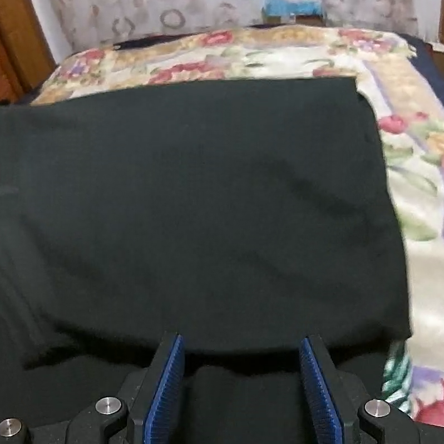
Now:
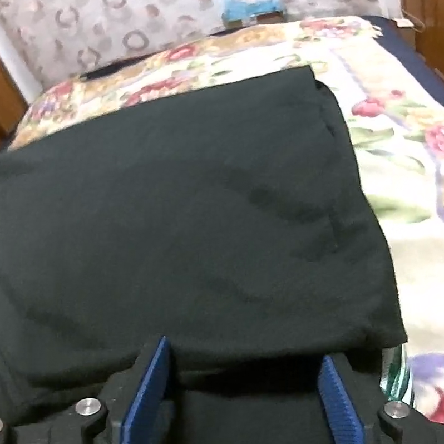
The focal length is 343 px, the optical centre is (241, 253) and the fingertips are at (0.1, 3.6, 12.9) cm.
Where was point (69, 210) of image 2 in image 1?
[106, 167]
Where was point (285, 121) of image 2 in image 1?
[325, 123]
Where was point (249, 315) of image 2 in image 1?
[277, 294]
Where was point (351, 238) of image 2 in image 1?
[379, 238]
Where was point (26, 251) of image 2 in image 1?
[57, 199]
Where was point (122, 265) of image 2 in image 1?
[156, 225]
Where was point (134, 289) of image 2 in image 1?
[166, 248]
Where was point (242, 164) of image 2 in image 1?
[279, 154]
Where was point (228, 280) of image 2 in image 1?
[262, 257]
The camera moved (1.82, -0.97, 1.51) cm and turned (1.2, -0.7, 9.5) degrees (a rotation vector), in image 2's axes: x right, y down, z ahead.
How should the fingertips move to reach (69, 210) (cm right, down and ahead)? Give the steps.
Same point in image 1: (106, 167)
Lens distortion: too large to triangulate
Depth by eye ~ 20.3 cm
Right of the camera ~ -11.2 cm
Down from the camera ~ -2.8 cm
From the fingertips = (right, down, depth) - fingertips = (-11.2, -2.8, 20.3) - (0.1, 3.6, 12.9) = (-11.3, -6.4, 7.4) cm
Between the fingers? no
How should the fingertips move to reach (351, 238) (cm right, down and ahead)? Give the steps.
Same point in image 1: (379, 238)
Lens distortion: too large to triangulate
Depth by eye ~ 13.6 cm
Right of the camera = (x - centre x) * depth / focal length = (351 - 241) * 13.6 / 343 = 4.4 cm
Down from the camera = (y - centre y) * depth / focal length = (238 - 253) * 13.6 / 343 = -0.6 cm
From the fingertips = (right, down, depth) - fingertips = (4.4, -0.6, 13.6) - (0.1, 3.6, 12.9) = (4.3, -4.2, 0.7) cm
Between the fingers? no
